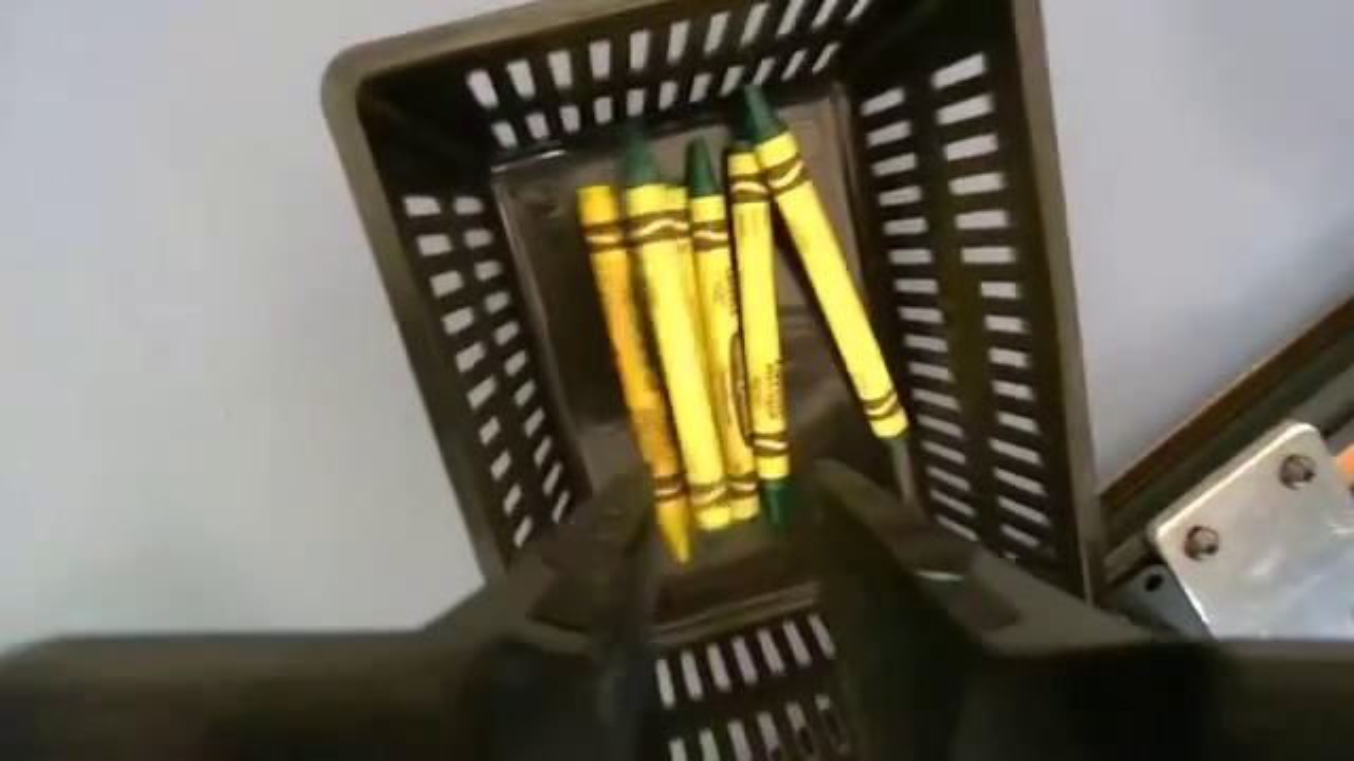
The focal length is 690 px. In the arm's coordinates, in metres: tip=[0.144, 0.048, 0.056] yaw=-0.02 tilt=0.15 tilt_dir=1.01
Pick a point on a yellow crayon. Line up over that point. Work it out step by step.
Yellow crayon: at (599, 210)
Spot straight below the gripper: (710, 415)
Error right in the image ≈ -0.024 m
Error up in the image ≈ 0.044 m
Image right, in the arm's axes = (cos(yaw), sin(yaw)) = (cos(-0.02), sin(-0.02)) = (1.000, -0.020)
Image up, in the arm's axes = (-sin(yaw), cos(yaw)) = (0.020, 1.000)
Move = error right × image right + error up × image up = -0.024 × (1.000, -0.020) + 0.044 × (0.020, 1.000) = (-0.023, 0.044) m
Target = tip + move = (0.144, 0.048) + (-0.023, 0.044) = (0.121, 0.092) m
Length of the move = √((-0.023)² + 0.044²) = 0.050 m
Lined up before moving (within 0.02 m)? 0.050 ≥ 0.02, so no
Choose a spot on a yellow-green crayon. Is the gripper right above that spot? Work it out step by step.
Yellow-green crayon: at (707, 210)
Spot straight below the gripper: (710, 415)
Error right in the image ≈ -0.001 m
Error up in the image ≈ 0.043 m
Image right, in the arm's axes = (cos(yaw), sin(yaw)) = (cos(-0.02), sin(-0.02)) = (1.000, -0.020)
Image up, in the arm's axes = (-sin(yaw), cos(yaw)) = (0.020, 1.000)
Move = error right × image right + error up × image up = -0.001 × (1.000, -0.020) + 0.043 × (0.020, 1.000) = (0.000, 0.043) m
Target = tip + move = (0.144, 0.048) + (0.000, 0.043) = (0.144, 0.091) m
Length of the move = √(0.000² + 0.043²) = 0.043 m
Lined up (within 0.02 m)? 0.043 ≥ 0.02, so no
